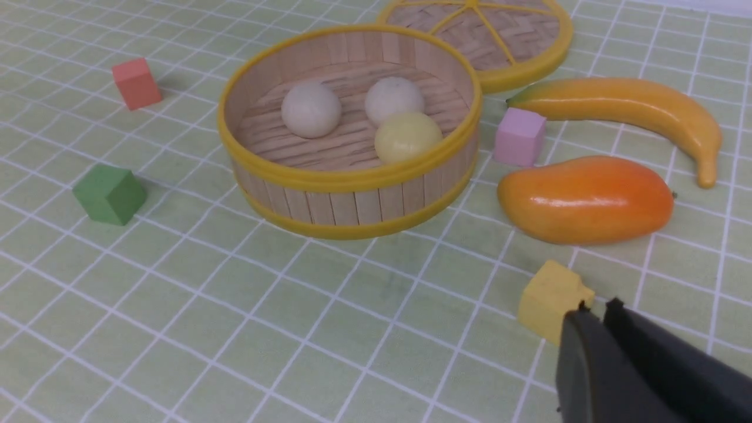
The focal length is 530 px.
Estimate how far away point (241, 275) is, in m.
0.411
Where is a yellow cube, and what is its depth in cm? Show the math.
Location: (550, 299)
Endpoints: (530, 329), (577, 274)
Apparent size = √((577 - 530)² + (329 - 274)²) = 72 px
True size ≈ 4.8 cm
Depth = focal length · true size / apparent size = 530 · 4.8 / 72 = 35.3 cm
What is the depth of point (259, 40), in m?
0.663
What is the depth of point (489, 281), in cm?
39.1
